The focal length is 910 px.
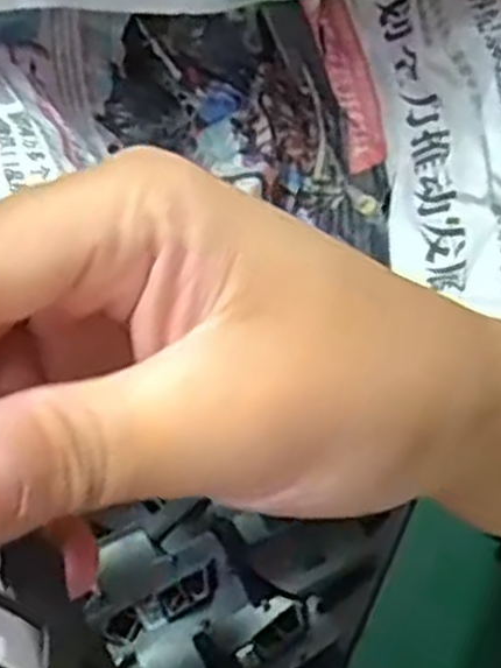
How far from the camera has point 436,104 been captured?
16.66 inches

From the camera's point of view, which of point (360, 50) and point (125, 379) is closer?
point (125, 379)

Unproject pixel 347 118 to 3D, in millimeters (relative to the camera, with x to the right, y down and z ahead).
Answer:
(45, -102, 432)

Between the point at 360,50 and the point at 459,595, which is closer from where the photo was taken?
the point at 459,595

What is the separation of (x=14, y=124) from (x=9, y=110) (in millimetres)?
14

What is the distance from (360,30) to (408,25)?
0.97 inches

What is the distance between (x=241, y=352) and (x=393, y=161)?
0.997 ft

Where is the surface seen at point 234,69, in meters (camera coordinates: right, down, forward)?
(-0.009, -0.135, 0.460)

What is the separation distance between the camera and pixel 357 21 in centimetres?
43.2

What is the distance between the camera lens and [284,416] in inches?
5.63

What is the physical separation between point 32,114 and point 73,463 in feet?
0.829

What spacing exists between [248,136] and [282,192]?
0.031 meters

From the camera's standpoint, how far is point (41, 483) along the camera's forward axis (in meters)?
0.137

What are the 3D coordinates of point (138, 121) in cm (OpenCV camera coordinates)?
(-5.5, -10.3, 43.7)

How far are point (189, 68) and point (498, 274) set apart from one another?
7.34 inches

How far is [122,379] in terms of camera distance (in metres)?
0.148

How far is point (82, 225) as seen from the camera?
0.464 feet

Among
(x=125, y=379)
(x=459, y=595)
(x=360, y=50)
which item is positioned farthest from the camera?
(x=360, y=50)

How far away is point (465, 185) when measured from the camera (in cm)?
41.0

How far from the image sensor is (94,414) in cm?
14.1

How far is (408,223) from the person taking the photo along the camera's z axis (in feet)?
1.388

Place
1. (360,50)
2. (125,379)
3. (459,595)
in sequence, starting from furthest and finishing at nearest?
(360,50) → (459,595) → (125,379)
